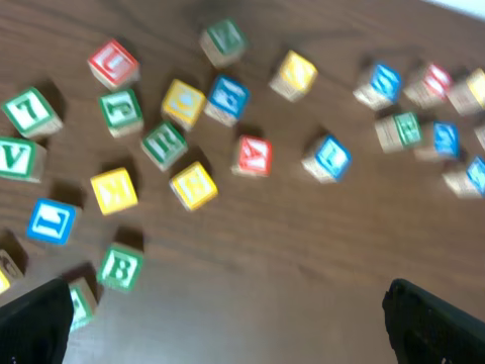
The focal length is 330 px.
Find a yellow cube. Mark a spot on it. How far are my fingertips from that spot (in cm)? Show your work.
Where the fingertips would meet: pixel (222, 298), depth ≈ 9.5 cm
Yellow cube: pixel (112, 185), depth ≈ 27.1 cm
Ahead = object depth − fingertip depth = 27.1 − 9.5 = 17.6 cm
Right of the fingertips ≈ -9.2 cm
Down from the fingertips ≈ -3.1 cm
Total distance = √(ahead² + right² + down²) = √(17.6² + (-9.2)² + (-3.1)²) = 20.1 cm
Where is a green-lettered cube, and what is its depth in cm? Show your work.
Location: (17, 157)
Opposite edges: (14, 179), (20, 140)
Apparent span = √((20 − 14)² + (179 − 140)²) = 39 px
Actual span ≈ 3.1 cm
Depth = focal length × actual span ÷ apparent span = 330 × 3.1 ÷ 39 = 26.2 cm
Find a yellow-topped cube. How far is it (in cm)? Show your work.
Location: (184, 101)
Opposite edges: (166, 96), (199, 113)
Apparent span = √((199 − 166)² + (113 − 96)²) = 37 px
Actual span ≈ 3.3 cm
Depth = focal length × actual span ÷ apparent span = 330 × 3.3 ÷ 37 = 29.4 cm
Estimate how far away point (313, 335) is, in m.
0.335
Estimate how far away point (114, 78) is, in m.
0.278
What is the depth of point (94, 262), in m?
0.291
